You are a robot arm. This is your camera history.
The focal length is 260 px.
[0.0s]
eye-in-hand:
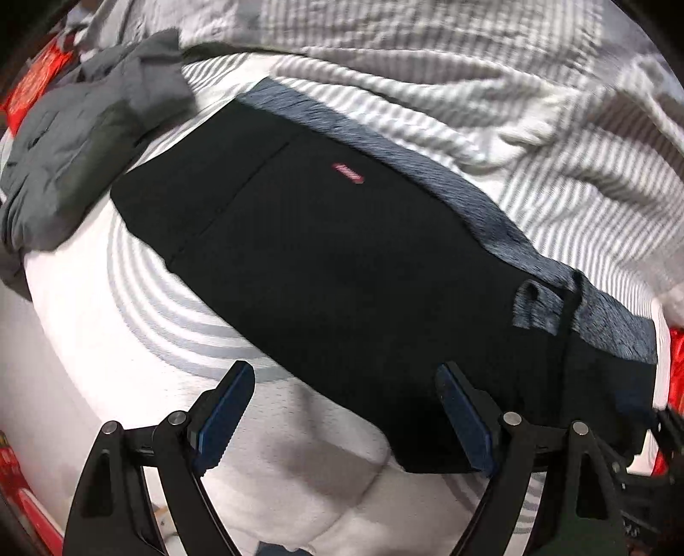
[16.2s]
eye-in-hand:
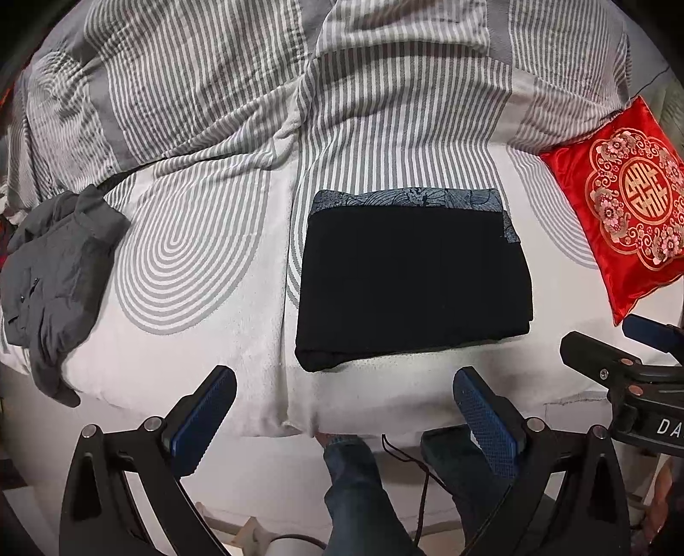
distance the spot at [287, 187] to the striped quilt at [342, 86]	20.1 centimeters.
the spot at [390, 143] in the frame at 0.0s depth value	17.7 centimeters.
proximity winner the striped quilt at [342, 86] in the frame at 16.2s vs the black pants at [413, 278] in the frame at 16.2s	The black pants.
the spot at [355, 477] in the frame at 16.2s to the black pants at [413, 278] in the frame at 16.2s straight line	41.3 centimeters.
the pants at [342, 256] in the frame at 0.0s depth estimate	16.7 centimeters.
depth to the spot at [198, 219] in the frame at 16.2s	38.2 centimeters.
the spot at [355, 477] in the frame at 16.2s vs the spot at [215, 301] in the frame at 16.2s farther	The spot at [355, 477] in the frame at 16.2s.
